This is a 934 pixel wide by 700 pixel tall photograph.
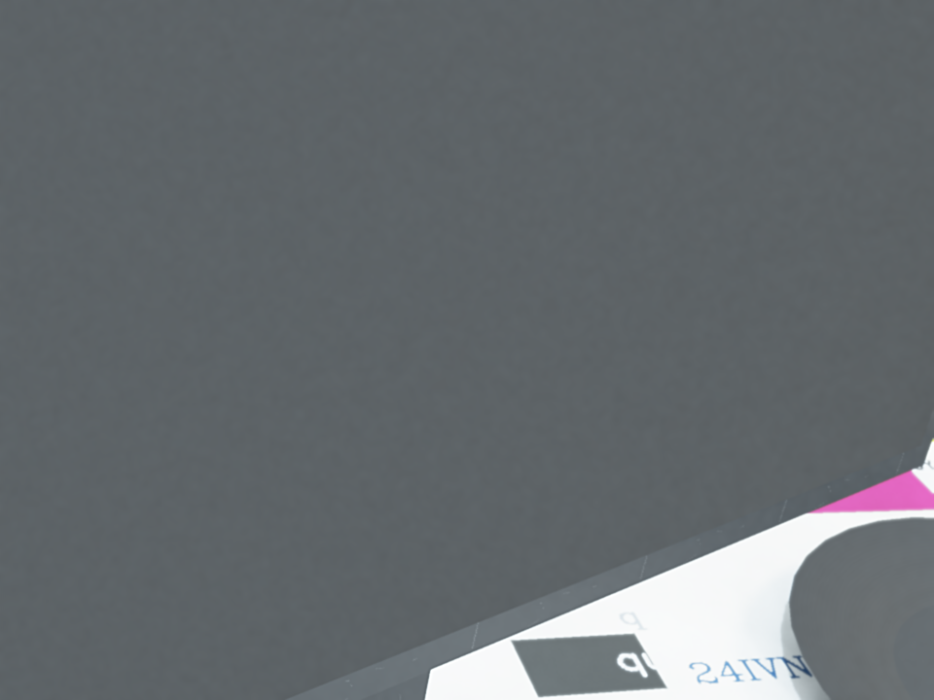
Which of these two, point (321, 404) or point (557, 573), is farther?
point (557, 573)

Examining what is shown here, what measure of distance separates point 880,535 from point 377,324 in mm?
499

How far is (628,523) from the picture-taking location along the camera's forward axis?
1.420 feet

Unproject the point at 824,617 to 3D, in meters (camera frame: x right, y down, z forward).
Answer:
(0.163, 0.122, 0.692)

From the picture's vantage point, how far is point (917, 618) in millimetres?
723

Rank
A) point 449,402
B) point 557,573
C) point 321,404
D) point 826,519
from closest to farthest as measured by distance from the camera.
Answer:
point 321,404, point 449,402, point 557,573, point 826,519

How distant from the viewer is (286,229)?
0.981ft

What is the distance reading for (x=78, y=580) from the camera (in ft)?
0.998

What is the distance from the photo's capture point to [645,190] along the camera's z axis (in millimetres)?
369

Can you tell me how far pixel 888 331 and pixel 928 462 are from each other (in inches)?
16.49

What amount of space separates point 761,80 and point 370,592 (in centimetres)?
16.0

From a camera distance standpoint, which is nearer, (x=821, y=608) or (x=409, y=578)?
(x=409, y=578)

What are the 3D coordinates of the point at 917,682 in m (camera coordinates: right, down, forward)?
(0.201, 0.148, 0.677)

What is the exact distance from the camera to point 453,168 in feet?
1.057

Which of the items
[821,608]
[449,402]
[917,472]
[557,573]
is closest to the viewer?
[449,402]

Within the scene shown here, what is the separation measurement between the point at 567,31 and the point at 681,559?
7.70 inches

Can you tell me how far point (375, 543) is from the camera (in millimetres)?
361

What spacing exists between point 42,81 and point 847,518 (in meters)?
0.631

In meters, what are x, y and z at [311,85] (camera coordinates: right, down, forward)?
(-0.029, -0.050, 0.287)

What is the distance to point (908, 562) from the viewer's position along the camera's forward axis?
2.468 ft

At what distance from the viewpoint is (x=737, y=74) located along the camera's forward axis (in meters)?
0.373

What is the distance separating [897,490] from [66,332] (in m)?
0.650

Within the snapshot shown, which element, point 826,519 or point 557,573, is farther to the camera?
point 826,519
